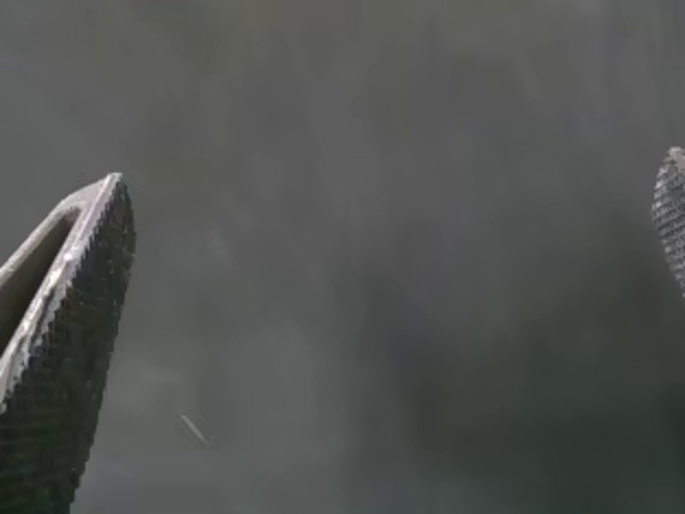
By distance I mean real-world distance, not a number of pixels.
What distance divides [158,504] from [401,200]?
0.467 feet

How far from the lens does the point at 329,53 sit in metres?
0.330

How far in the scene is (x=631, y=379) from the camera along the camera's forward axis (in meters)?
0.236

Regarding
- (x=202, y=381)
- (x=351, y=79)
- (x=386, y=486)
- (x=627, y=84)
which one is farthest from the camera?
(x=351, y=79)

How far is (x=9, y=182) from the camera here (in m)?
0.325

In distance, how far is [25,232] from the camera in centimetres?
30.7

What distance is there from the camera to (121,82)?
1.133ft

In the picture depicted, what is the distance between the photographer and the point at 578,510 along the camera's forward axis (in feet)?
0.722

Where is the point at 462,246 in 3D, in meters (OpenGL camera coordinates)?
(0.046, 0.004, -0.269)

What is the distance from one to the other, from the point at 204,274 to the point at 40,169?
107 millimetres

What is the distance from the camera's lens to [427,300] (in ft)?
0.856

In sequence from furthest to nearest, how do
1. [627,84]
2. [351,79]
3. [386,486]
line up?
1. [351,79]
2. [627,84]
3. [386,486]

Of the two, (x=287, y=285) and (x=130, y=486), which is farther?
(x=287, y=285)

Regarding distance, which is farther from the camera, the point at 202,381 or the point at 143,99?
the point at 143,99

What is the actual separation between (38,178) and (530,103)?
22.4 centimetres

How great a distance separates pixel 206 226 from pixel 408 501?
0.443ft

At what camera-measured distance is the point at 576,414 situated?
233mm

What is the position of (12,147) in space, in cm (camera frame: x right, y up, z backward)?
(-16.0, 5.3, -33.7)

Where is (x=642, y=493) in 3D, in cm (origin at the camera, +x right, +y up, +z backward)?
(9.1, -7.2, -22.0)

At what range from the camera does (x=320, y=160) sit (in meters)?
0.300

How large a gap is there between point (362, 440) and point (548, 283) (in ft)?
0.284

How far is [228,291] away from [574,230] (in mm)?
133

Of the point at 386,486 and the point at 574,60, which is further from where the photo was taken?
the point at 574,60
